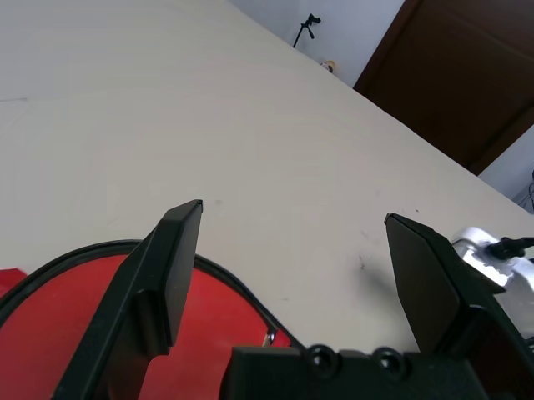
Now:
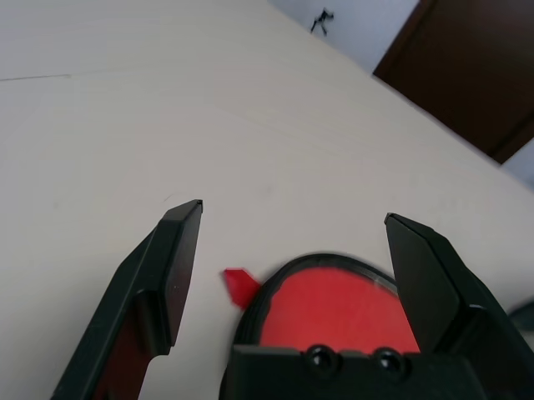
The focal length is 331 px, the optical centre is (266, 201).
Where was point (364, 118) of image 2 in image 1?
[328, 131]
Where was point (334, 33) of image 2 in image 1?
[320, 38]
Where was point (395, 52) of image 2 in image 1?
[379, 60]
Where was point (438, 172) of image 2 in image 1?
[399, 187]
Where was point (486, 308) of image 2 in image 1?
on the gripper
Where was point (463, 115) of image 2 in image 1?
[443, 124]
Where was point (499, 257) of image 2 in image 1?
hidden
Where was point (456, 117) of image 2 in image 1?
[436, 126]
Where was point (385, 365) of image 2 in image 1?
on the gripper
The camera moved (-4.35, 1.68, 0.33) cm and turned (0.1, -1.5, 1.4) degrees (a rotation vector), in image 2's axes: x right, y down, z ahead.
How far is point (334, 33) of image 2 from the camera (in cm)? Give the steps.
In image 1: (320, 38)
Lens distortion: small
Corrected for the turn = (320, 38) rotated by (-0.1, 1.5, -1.4) degrees = (325, 37)
Disparity in x = 325 − 334 = -9 px, too small to triangulate
Estimated depth ≈ 156.8 cm
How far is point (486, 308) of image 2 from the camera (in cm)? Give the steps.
In image 1: it moves with the camera, so can't triangulate
Estimated depth ≈ 7.6 cm
